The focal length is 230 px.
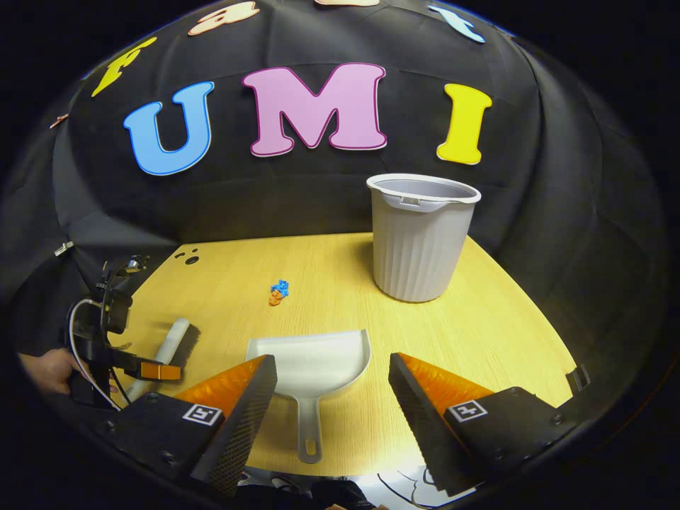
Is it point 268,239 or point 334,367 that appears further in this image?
point 268,239

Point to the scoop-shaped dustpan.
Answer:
(312,368)

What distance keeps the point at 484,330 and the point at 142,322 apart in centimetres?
78.8

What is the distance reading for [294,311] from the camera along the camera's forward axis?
0.45 m

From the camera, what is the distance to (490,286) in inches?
18.40

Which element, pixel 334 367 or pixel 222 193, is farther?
pixel 222 193

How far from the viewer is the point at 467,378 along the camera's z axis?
27.1 cm

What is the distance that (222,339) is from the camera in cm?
37.0

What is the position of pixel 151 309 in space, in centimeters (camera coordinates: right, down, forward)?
(-50.0, 16.1, 43.1)

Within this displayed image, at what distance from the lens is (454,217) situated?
327 mm

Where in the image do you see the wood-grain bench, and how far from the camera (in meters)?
(477, 332), 0.356 meters

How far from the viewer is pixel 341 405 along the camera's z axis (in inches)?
10.21

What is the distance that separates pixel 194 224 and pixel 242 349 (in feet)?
1.82

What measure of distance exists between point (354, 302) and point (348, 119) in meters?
0.50

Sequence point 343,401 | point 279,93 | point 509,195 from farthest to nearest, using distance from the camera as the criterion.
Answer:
point 509,195
point 279,93
point 343,401

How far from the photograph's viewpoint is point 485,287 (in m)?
0.47

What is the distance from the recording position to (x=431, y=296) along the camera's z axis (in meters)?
0.44

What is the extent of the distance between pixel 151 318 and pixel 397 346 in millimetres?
579

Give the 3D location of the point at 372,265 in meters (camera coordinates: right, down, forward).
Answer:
(0.086, 0.031, 0.595)
